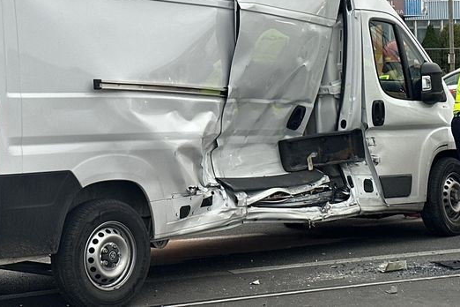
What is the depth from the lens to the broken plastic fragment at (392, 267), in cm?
759.0
